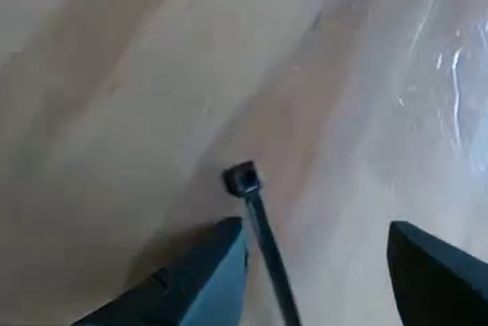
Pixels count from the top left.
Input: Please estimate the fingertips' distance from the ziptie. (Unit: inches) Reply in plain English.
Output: 0.5 inches from the fingertips.
